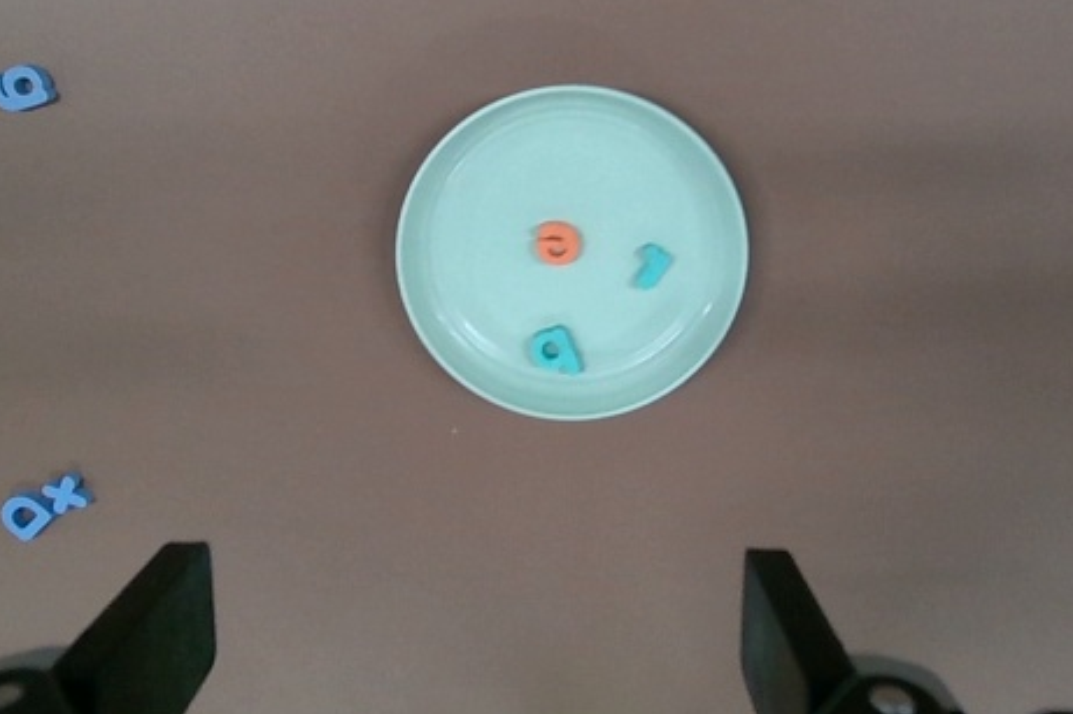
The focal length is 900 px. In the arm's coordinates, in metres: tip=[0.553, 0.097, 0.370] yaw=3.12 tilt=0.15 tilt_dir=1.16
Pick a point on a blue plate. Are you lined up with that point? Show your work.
Blue plate: at (552, 336)
Where the gripper would land: (556, 182)
Error right in the picture ~ -0.003 m
Error up in the picture ~ -0.093 m
Picture right, in the arm's axes = (cos(yaw), sin(yaw)) = (cos(3.12), sin(3.12)) = (-1.000, 0.022)
Picture up, in the arm's axes = (-sin(yaw), cos(yaw)) = (-0.022, -1.000)
Move = error right * picture right + error up * picture up = -0.003 * (-1.000, 0.022) + (-0.093) * (-0.022, -1.000) = (0.005, 0.093) m
Goal = tip + move = (0.553, 0.097) + (0.005, 0.093) = (0.558, 0.190) m
Length of the move = sqrt(0.005**2 + 0.093**2) = 0.093 m
Lined up (within 0.02 m)? 0.093 >= 0.02, so no
